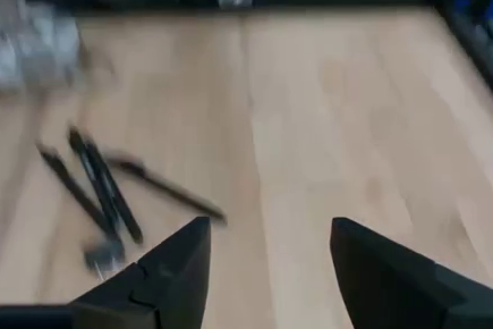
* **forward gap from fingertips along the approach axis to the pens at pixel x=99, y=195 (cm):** 22.2
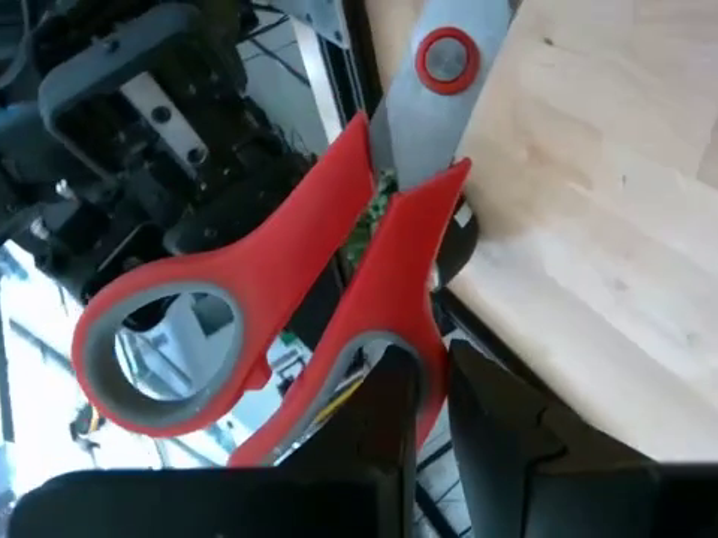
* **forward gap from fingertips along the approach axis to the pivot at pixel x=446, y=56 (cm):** 1.9
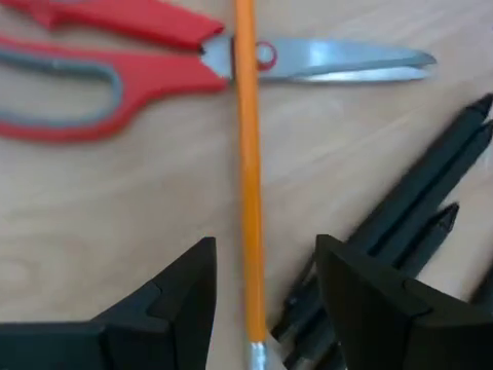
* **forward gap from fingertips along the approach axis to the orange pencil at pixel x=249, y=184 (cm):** 2.3
